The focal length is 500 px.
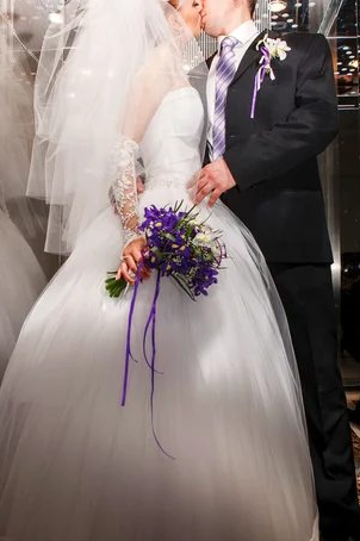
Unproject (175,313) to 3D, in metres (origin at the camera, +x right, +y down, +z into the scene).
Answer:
(-0.01, 0.12, 1.37)

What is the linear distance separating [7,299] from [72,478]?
65 centimetres

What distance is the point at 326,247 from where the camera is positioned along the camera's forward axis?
5.67 ft

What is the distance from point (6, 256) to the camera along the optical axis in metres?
1.67

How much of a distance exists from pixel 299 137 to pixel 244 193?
0.26 metres

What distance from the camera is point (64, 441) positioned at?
4.13ft

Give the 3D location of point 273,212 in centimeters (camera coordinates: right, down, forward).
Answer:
(32, -20, 172)

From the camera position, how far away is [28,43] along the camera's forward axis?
72.3 inches

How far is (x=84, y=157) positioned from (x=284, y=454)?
105 centimetres

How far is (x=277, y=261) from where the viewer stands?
1.72m

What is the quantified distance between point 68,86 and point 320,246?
3.23ft

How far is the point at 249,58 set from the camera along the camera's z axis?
174 cm

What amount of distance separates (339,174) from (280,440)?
134cm

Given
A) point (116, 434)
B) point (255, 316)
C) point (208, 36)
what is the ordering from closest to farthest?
point (116, 434) < point (255, 316) < point (208, 36)

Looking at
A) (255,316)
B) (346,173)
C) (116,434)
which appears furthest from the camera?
(346,173)

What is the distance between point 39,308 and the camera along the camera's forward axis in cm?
148

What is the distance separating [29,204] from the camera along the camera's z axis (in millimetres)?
1839

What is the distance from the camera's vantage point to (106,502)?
1.19 metres

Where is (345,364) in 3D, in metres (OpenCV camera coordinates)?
(0.75, 0.42, 2.26)

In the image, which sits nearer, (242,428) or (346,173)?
(242,428)

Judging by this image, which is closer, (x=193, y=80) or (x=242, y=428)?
(x=242, y=428)

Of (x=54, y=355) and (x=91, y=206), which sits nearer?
(x=54, y=355)

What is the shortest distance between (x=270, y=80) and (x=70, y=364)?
1160 mm
